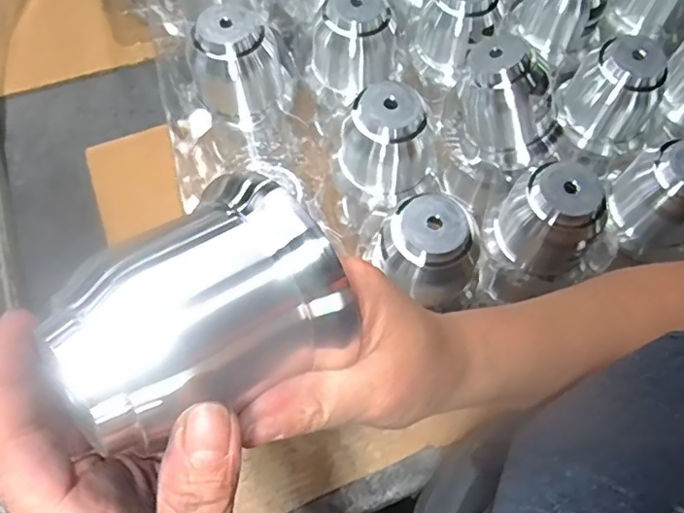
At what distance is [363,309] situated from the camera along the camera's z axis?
0.211 metres

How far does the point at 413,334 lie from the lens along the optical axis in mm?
216

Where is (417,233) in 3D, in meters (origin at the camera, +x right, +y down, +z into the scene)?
(0.052, -0.016, 0.387)

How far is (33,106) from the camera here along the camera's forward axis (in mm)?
648

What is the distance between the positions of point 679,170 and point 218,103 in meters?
0.381

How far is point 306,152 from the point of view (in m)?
0.506

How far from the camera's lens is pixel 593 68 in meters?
0.480

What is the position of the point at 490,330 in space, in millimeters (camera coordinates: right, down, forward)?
(67, 34, 253)

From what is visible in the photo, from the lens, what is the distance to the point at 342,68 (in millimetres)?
512

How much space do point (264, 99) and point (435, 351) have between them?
1.198 ft

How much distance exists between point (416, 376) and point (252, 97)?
374 millimetres

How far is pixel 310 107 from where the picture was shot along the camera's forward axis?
54.7cm

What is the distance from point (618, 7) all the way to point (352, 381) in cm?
58.4

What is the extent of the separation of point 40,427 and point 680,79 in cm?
57.5

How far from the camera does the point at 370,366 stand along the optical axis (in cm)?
20.6

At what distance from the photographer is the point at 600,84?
46.2 cm

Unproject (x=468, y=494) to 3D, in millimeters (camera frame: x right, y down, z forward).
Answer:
(74, 138, 326)

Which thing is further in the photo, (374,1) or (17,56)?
(17,56)

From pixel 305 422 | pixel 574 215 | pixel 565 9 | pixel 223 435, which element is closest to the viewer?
pixel 223 435

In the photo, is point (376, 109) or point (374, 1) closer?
point (376, 109)

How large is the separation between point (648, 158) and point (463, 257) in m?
0.182

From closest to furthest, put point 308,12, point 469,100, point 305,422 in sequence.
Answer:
1. point 305,422
2. point 469,100
3. point 308,12

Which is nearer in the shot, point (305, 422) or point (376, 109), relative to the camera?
point (305, 422)
